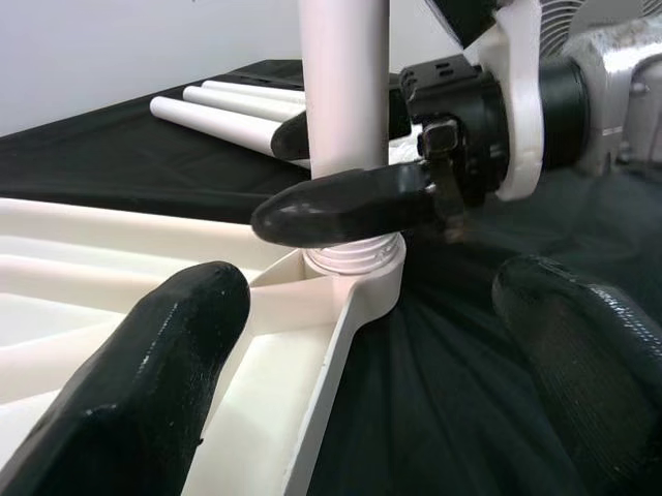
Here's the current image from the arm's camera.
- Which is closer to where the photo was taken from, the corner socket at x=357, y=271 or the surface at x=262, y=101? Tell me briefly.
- Going with the corner socket at x=357, y=271.
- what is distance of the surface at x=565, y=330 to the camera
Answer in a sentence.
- I'd estimate 7.5 cm.
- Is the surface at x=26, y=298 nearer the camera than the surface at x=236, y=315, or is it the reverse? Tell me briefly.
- Should be the surface at x=236, y=315.
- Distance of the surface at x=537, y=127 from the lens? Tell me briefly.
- Roughly 14.9 cm from the viewpoint.
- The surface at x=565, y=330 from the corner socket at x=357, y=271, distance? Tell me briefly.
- About 12.7 cm.
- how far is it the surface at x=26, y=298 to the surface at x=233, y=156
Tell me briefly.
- About 21.6 cm.
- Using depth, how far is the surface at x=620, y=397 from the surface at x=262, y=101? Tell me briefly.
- Around 39.8 cm.
